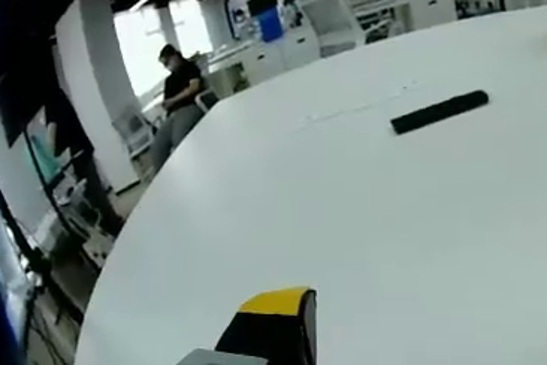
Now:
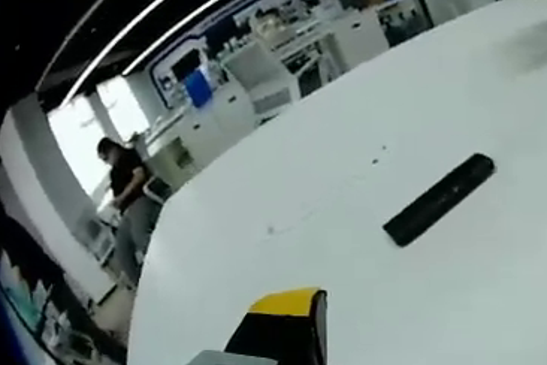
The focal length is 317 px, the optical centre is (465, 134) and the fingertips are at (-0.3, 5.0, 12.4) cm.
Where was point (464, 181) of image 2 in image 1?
[462, 103]
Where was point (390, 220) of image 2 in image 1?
[398, 117]
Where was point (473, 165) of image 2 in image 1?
[473, 96]
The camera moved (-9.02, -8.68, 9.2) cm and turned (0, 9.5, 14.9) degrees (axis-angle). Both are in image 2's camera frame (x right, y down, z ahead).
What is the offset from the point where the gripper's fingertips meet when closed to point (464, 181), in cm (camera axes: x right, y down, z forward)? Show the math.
Same point in image 1: (462, 103)
Lens distortion: small
Corrected for the turn = (462, 103) rotated by (0, -9.5, -14.9) degrees = (401, 111)
Disparity in y = 111 - 181 = -70 px
Pixels from centre = 111 - 134 = -23 px
Depth = (focal length * move down - pixels from centre * move ahead) / disparity = (317 * (-8.68) - (-23) * 9.2) / (-70) = (-2751.56 - (-211.6)) / (-70) = -2539.96 / (-70) = 36.3 cm
Right of the camera = (x - centre x) * depth / focal length = (464 - 465) * 36.3 / 317 = -0.1 cm
Down from the camera = (y - centre y) * depth / focal length = (181 - 134) * 36.3 / 317 = 5.4 cm
Offset = (right, down, depth) - fingertips = (-0.1, 5.4, 36.3) - (-0.3, 5.0, 12.4) = (0.2, 0.4, 23.9) cm
Between the fingers? no
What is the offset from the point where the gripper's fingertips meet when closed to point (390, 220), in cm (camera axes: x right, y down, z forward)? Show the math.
Same point in image 1: (398, 117)
Lens distortion: small
Corrected for the turn = (398, 117) rotated by (0, -9.5, -14.9) degrees = (339, 142)
Disparity in y = 142 - 220 = -78 px
Pixels from centre = 142 - 134 = 8 px
Depth = (focal length * move down - pixels from centre * move ahead) / disparity = (317 * (-8.68) - 8 * 9.2) / (-78) = (-2751.56 - 73.6) / (-78) = -2825.16 / (-78) = 36.2 cm
Right of the camera ≈ -9.0 cm
Down from the camera ≈ 10.3 cm
Offset = (right, down, depth) - fingertips = (-9.0, 10.3, 36.2) - (-0.3, 5.0, 12.4) = (-8.7, 5.3, 23.8) cm
Between the fingers? no
